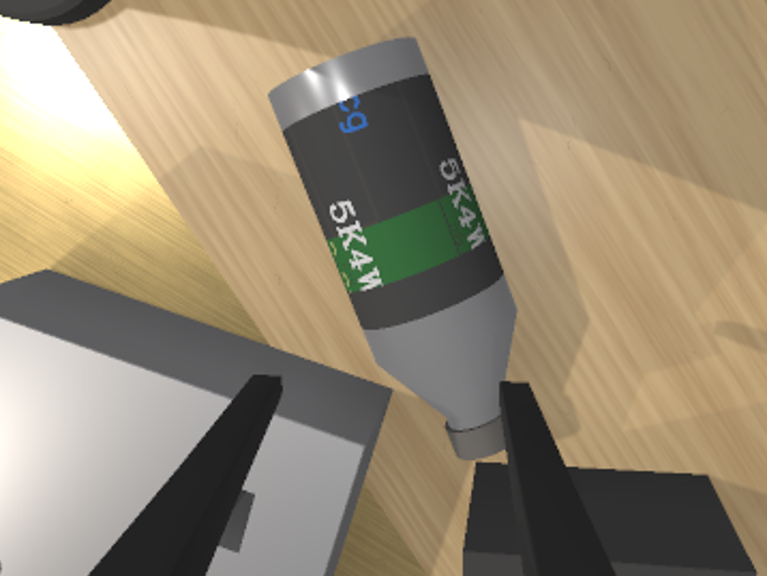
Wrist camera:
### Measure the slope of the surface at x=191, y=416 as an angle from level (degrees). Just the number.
0

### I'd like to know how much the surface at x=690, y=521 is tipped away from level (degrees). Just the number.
90

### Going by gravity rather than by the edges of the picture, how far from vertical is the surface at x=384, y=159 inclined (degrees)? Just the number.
74

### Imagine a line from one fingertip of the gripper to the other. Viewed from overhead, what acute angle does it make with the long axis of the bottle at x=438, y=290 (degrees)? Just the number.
68

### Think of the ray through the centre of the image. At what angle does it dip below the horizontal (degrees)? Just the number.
73

